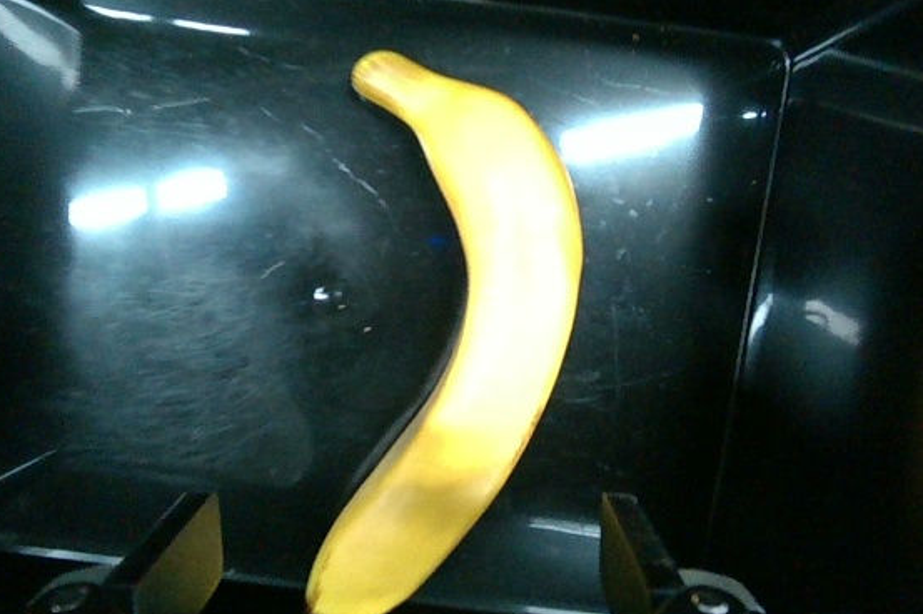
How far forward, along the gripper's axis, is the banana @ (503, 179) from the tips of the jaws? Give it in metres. 0.034 metres.
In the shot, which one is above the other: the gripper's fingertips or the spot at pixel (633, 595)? The gripper's fingertips.
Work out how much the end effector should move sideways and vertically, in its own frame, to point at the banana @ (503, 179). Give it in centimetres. 2.6 centimetres to the right, 9.1 centimetres up.
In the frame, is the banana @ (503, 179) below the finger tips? No.
